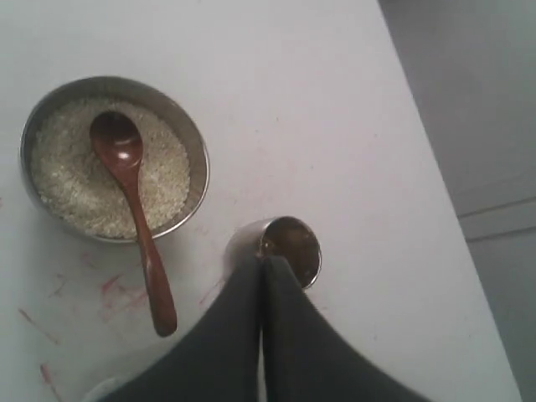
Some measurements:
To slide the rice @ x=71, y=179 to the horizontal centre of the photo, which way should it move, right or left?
right
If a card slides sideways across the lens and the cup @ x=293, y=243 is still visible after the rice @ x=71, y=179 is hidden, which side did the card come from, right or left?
left
